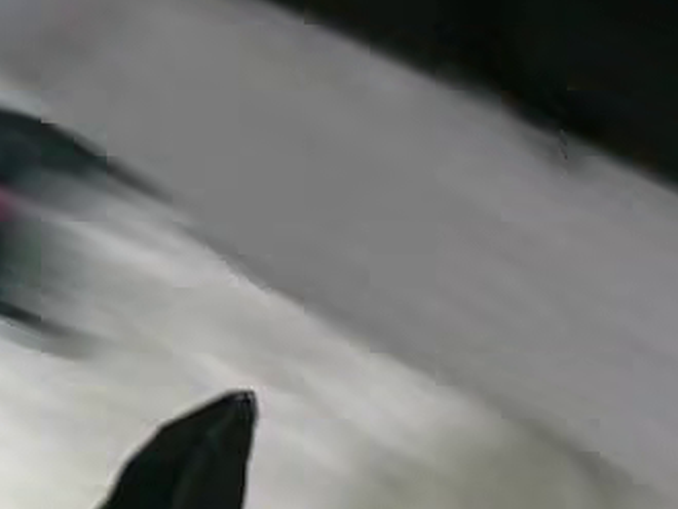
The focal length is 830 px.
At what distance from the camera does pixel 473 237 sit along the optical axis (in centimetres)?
93.4

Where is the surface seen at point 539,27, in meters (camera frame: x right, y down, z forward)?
(0.201, -0.228, 0.832)

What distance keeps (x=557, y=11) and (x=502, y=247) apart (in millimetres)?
257

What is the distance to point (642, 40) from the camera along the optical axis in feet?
2.549

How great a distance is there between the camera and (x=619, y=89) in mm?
813

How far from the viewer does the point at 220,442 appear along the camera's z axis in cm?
9.9

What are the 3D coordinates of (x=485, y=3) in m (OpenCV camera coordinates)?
(0.151, -0.257, 0.855)

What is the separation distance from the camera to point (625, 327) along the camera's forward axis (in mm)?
846

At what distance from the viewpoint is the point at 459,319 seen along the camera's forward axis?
2.881 feet

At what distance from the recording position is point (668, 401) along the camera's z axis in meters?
0.795

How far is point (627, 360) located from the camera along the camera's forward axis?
2.708 ft

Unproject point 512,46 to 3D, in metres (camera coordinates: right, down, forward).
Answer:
(0.181, -0.217, 0.866)

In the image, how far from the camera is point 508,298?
0.884 meters

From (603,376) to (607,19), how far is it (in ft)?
1.151
